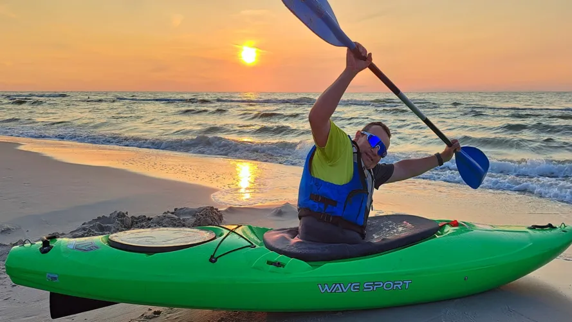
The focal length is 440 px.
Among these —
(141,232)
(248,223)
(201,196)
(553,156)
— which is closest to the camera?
(141,232)

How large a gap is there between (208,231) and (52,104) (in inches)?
1279

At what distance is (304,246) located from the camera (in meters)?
2.68

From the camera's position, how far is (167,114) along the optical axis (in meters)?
21.9

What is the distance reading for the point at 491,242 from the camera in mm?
2994

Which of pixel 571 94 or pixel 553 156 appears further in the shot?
pixel 571 94

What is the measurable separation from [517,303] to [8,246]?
3.85m

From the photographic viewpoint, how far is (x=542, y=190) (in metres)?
5.93

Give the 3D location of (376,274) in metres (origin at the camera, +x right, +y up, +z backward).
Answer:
(0.53, -0.66, -2.57)

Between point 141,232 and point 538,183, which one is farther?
point 538,183

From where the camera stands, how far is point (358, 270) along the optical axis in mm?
2570

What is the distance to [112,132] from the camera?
46.8 ft

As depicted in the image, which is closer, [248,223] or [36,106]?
[248,223]

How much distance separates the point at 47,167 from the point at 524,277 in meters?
6.87

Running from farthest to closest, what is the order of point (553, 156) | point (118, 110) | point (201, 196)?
point (118, 110), point (553, 156), point (201, 196)

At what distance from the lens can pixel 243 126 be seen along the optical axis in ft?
53.7

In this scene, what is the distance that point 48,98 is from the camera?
1620 inches

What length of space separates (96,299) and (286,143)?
878cm

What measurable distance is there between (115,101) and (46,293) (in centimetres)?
3612

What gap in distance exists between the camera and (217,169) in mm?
7805

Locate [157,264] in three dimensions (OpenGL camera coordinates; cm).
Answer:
(-73, -59, -250)

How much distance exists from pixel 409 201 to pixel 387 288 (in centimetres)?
304

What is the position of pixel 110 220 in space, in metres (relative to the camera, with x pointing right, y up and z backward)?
(-1.66, -0.57, -4.16)
